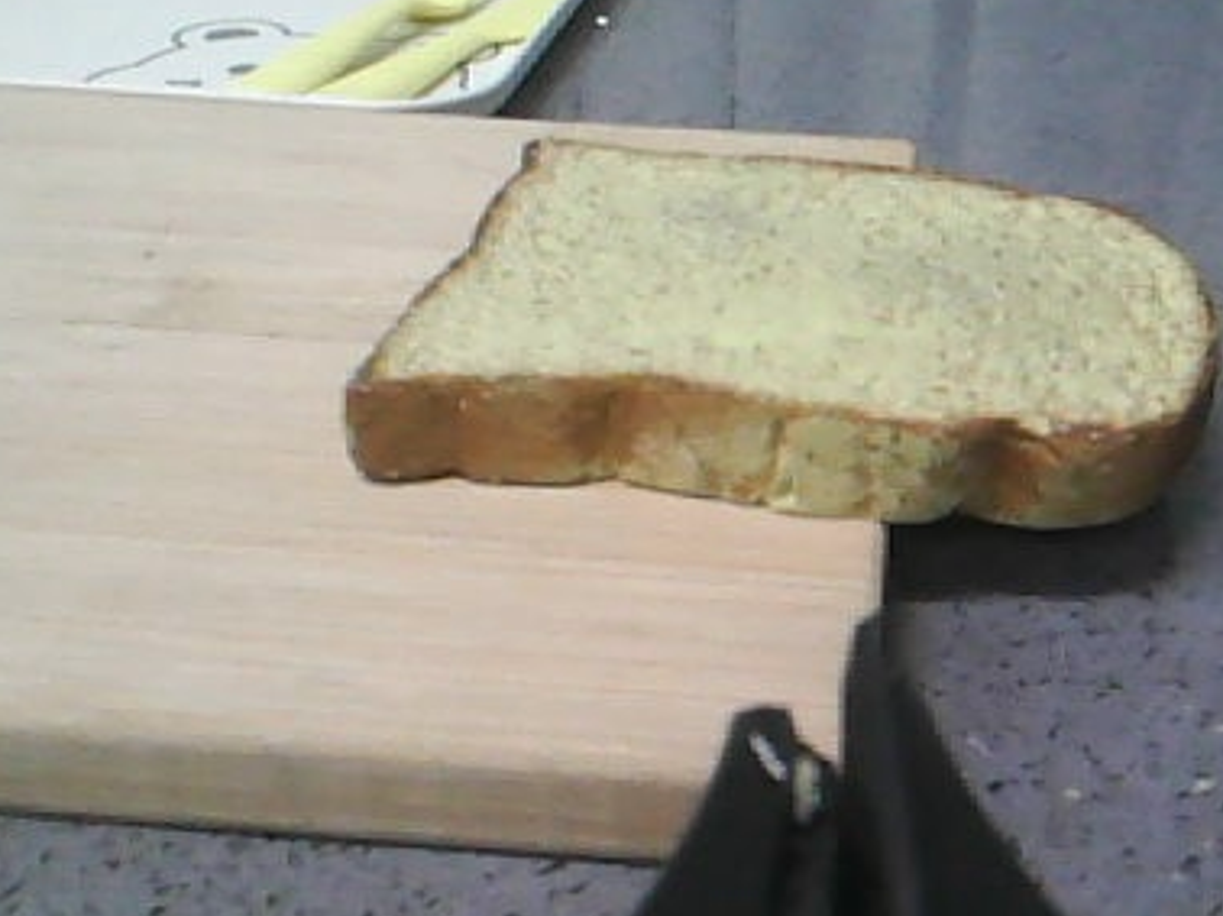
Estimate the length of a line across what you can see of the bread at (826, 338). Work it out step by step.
Real size ~ 14.0 cm
Edge pixels: (413, 304), (1216, 371)
Size in pixels = sqrt((1216 - 413)**2 + (371 - 304)**2) = 806 px
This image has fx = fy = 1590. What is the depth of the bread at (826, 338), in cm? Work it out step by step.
Distance from the camera = focal length * real size / size in pixels = 1590 * 14.0 / 806 = 27.6 cm
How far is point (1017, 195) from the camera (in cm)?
34.0
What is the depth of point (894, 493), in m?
0.255
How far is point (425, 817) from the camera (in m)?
0.209
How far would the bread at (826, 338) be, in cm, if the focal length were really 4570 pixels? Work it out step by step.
Distance from the camera = focal length * real size / size in pixels = 4570 * 14.0 / 806 = 79.4 cm
